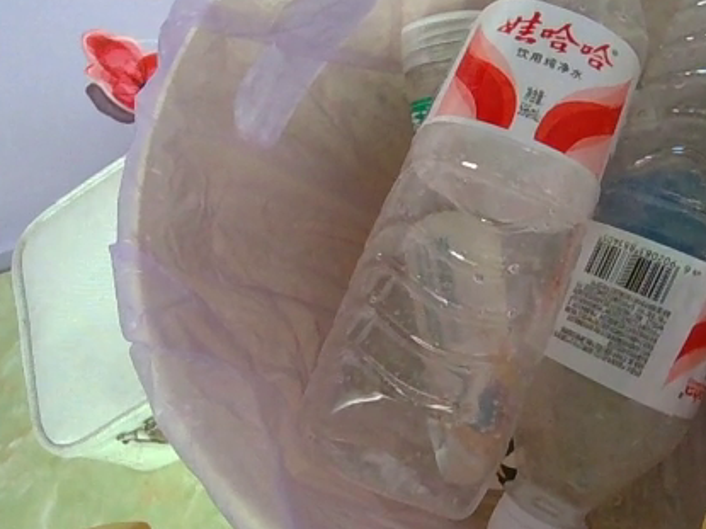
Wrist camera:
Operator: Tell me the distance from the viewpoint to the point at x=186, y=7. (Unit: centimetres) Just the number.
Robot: 23
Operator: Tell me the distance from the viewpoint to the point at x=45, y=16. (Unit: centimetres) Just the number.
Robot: 49
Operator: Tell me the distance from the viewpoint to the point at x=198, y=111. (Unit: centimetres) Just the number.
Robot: 22
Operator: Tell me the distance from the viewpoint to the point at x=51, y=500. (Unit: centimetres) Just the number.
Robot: 56
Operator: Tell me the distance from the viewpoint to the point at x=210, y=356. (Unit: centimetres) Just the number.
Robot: 18
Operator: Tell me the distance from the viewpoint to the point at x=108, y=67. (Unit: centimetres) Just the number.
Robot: 53
